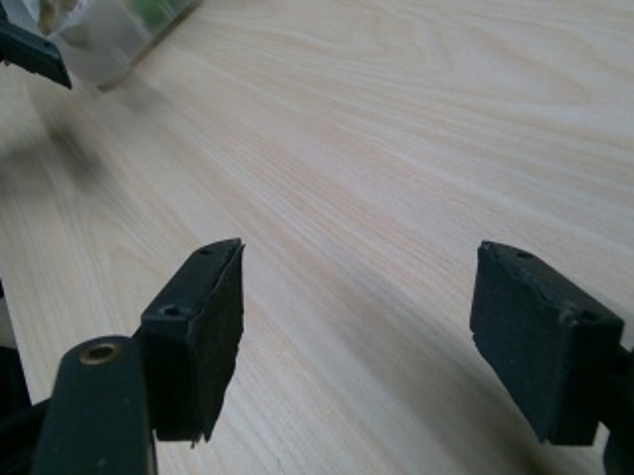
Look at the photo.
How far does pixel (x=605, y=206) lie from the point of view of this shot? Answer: about 12.7 cm
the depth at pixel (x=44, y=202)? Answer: about 28.8 cm
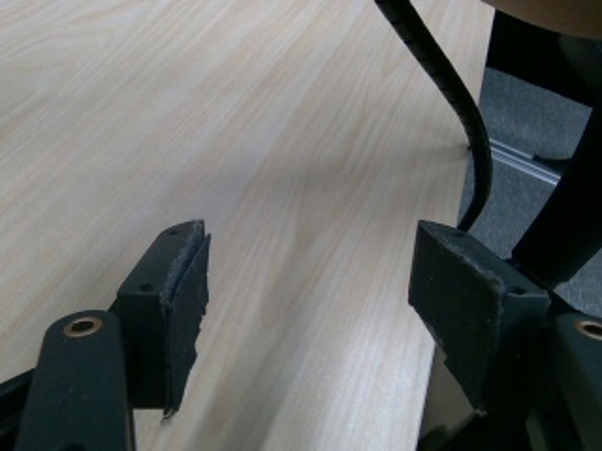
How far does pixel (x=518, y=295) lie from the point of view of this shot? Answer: about 7.2 cm
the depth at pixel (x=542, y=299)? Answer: about 7.2 cm
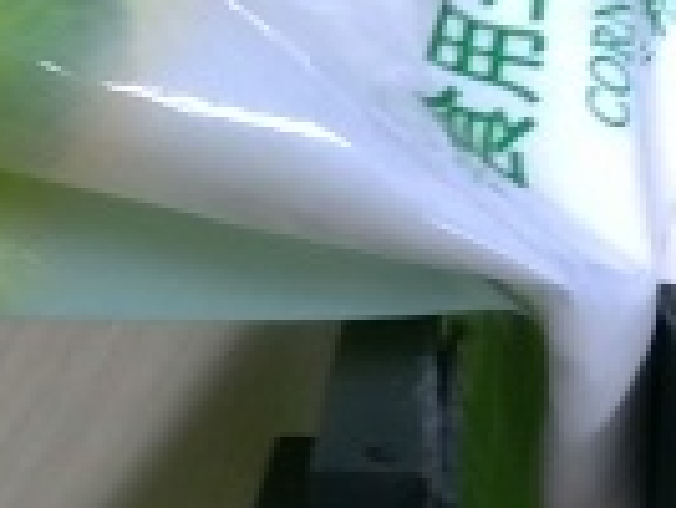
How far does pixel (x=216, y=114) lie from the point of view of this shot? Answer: about 7.7 cm
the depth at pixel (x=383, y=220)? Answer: about 8.1 cm
